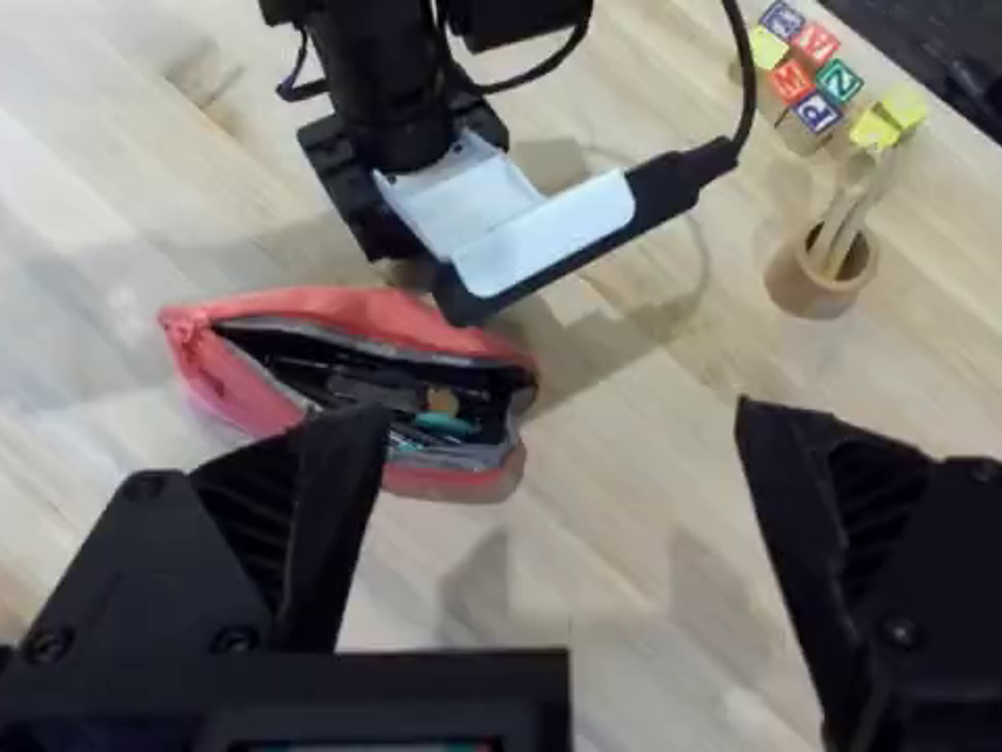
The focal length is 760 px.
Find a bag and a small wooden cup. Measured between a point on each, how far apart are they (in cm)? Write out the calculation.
Bag: pixel (287, 354), depth: about 45.4 cm
Small wooden cup: pixel (810, 295), depth: about 51.8 cm
Gap across the image: about 33.4 cm
Depth gap = 51.8 - 45.4 = 6.4 cm
Distance = sqrt(gap across the image^2 + depth gap^2) = sqrt(33.4^2 + 6.4^2) = 34.0 cm
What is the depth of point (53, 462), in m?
0.480
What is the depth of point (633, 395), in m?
0.527
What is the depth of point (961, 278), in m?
0.573
